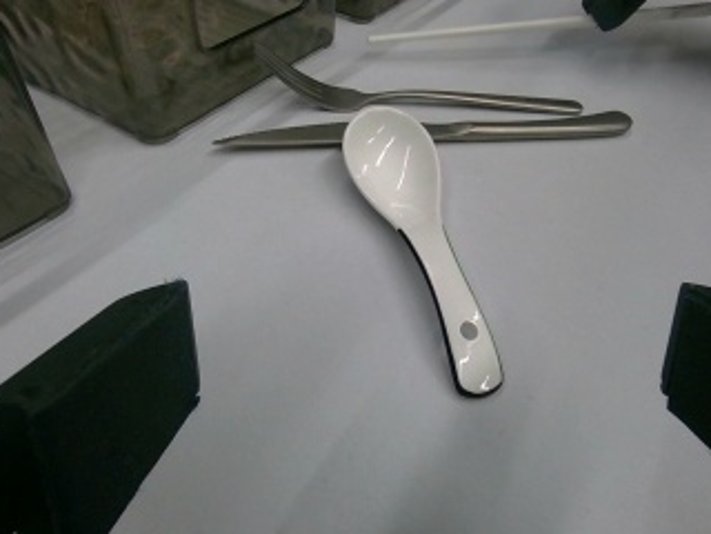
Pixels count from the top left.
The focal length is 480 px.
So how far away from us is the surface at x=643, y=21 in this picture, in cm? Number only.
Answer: 37.8
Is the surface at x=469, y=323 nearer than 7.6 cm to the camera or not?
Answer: no
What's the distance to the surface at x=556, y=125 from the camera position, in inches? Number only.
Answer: 10.2
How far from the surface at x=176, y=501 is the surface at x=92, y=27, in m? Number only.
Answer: 0.182
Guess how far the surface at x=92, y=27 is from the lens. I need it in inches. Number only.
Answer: 7.9
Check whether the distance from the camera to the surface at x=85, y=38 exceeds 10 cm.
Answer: yes
